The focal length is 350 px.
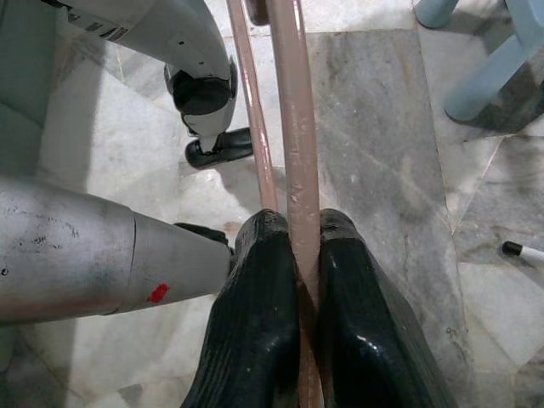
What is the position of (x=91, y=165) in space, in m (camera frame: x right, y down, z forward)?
(-0.429, -0.083, 0.819)

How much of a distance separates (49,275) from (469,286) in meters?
0.769

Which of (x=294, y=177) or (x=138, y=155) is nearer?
(x=294, y=177)

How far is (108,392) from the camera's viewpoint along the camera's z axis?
75.5 cm

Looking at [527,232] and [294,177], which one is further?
[527,232]

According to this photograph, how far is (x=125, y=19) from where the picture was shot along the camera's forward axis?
29.5cm

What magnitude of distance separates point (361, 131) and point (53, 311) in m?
0.710

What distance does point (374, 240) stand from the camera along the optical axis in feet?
2.466

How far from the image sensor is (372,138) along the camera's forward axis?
789mm

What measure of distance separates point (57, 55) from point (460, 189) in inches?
40.69

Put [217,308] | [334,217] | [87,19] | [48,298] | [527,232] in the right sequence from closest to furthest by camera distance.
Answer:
[217,308] < [334,217] < [48,298] < [87,19] < [527,232]

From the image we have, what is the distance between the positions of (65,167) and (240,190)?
43.2 centimetres

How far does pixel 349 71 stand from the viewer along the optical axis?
0.819 metres

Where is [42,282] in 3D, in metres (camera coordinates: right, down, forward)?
(-0.135, 0.049, 0.203)

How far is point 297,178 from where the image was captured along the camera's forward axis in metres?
0.075

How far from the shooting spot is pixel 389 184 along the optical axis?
0.769 meters

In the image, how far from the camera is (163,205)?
78.4 cm
